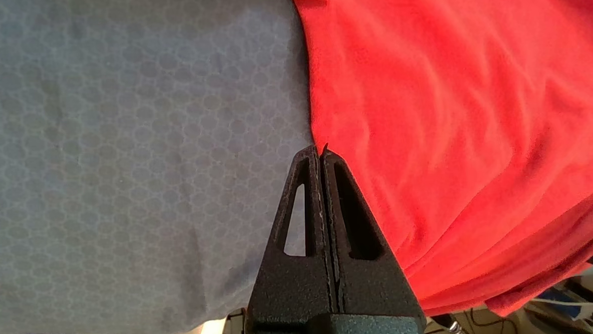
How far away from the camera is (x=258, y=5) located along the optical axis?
144 millimetres

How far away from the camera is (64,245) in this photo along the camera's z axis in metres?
0.148

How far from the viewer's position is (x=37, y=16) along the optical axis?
0.119m

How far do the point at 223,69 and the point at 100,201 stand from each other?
3.20 inches

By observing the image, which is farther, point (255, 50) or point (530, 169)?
point (530, 169)

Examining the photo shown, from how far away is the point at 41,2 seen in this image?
0.118 m

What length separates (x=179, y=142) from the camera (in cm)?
14.8

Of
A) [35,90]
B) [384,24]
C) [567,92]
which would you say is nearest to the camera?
[35,90]

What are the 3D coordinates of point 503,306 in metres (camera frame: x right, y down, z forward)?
(0.191, 0.129, 0.303)

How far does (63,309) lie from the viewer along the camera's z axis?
166 mm

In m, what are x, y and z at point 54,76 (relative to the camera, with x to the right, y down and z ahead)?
(-0.095, -0.035, 0.125)

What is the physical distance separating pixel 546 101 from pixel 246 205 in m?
0.214

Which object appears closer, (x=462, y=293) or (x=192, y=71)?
(x=192, y=71)

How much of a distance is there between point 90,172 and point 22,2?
0.067 meters

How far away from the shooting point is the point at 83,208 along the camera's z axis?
0.144m

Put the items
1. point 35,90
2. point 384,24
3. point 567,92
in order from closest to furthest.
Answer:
point 35,90, point 384,24, point 567,92

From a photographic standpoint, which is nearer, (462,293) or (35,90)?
(35,90)

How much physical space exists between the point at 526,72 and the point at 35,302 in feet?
1.017

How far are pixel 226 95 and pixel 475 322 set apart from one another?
1.438 metres

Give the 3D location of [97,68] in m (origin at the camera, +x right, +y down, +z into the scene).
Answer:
(-0.080, -0.039, 0.129)

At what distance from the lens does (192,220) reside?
162 millimetres

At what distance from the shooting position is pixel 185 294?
0.183 metres

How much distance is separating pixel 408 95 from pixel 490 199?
0.351 feet
